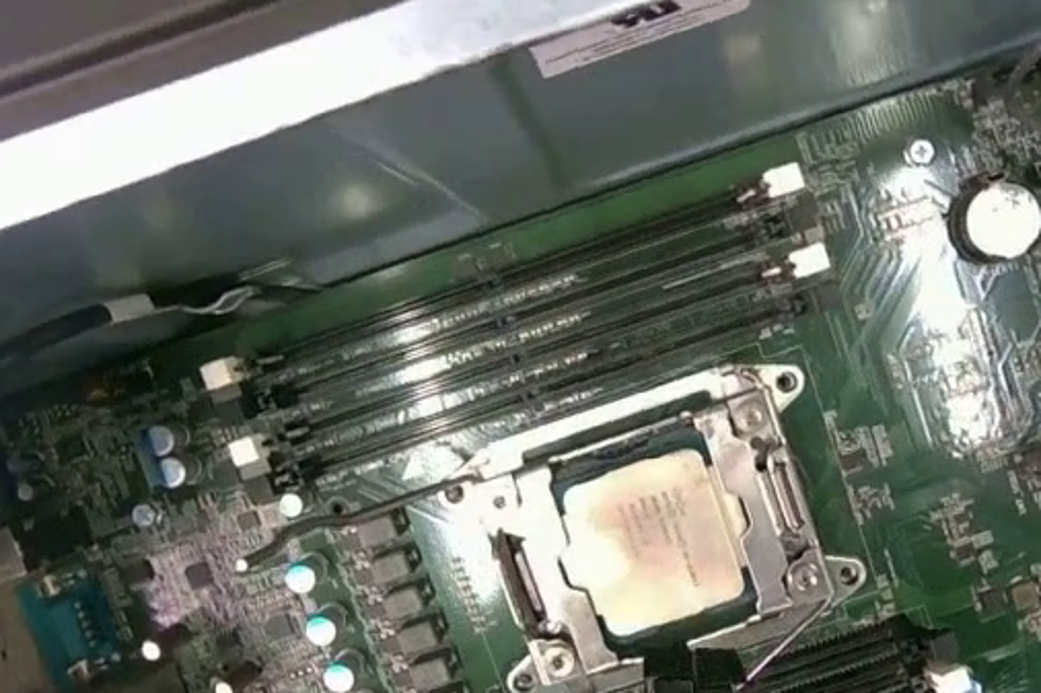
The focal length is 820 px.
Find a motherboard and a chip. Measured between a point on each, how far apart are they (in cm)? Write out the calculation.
Motherboard: at (805, 399), depth ≈ 22.2 cm
Chip: at (655, 525), depth ≈ 21.6 cm
Difference across the image ≈ 5.3 cm
Depth difference = 22.2 - 21.6 = 0.6 cm
Total distance = sqrt(difference across the image^2 + depth difference^2) = sqrt(5.3^2 + 0.6^2) = 5.3 cm
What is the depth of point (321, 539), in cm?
22.4
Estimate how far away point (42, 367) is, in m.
0.190
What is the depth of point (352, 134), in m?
0.114
